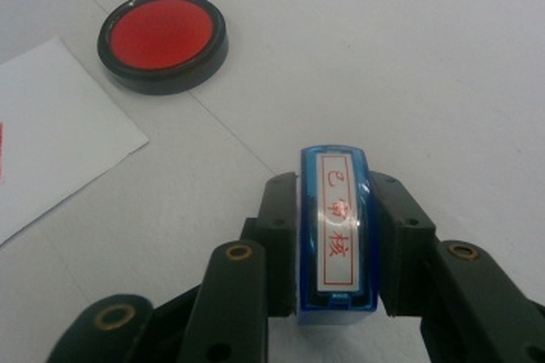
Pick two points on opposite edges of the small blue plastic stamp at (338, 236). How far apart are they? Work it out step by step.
Physical size ≈ 5.0 cm
Edge pixels: (338, 145), (338, 322)
Size in the image = 322 - 145 = 177 px
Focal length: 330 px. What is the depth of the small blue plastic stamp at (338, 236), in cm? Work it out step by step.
Distance = focal length * physical size / size in the image = 330 * 5.0 / 177 = 9.3 cm
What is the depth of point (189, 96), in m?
0.18
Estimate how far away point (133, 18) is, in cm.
18.5
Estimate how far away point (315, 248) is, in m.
0.09
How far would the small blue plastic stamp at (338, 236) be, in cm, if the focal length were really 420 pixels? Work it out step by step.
Distance = focal length * physical size / size in the image = 420 * 5.0 / 177 = 11.9 cm
